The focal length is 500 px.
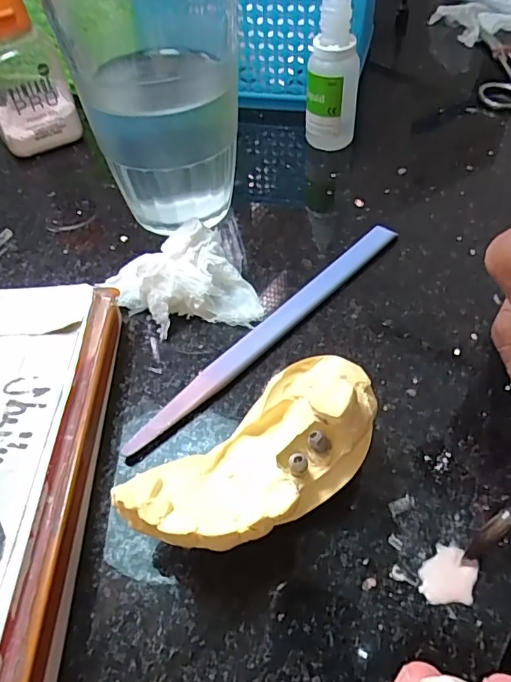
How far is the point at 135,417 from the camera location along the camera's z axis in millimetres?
160

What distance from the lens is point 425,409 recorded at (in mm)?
157

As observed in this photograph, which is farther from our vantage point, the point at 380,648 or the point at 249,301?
the point at 249,301

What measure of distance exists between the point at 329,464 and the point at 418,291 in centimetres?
9.0

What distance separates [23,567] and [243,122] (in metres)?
0.27

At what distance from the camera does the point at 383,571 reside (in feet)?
0.42

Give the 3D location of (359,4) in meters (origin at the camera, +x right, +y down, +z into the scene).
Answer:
(0.053, -0.171, 0.254)

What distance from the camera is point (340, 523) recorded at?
13.5 centimetres

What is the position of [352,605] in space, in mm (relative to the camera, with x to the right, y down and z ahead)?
(24, 65, 123)

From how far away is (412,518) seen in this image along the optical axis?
13.5cm

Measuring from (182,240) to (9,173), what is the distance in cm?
13.5

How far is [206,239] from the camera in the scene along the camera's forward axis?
19.2 cm

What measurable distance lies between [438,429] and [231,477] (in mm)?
66

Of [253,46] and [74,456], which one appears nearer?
[74,456]

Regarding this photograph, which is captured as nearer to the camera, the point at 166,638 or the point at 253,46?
the point at 166,638

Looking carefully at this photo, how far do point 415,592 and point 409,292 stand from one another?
0.11 m

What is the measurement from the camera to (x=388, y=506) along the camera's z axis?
0.14m

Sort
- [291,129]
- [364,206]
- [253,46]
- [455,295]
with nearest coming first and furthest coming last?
[455,295] → [364,206] → [253,46] → [291,129]

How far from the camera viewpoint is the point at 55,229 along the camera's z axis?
0.23 metres

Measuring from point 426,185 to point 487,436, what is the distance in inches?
5.20

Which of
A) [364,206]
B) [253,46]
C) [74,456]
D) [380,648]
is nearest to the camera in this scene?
[380,648]

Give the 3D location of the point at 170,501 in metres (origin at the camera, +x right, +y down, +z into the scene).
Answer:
(-0.020, 0.038, 0.120)

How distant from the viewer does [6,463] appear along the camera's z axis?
0.13m
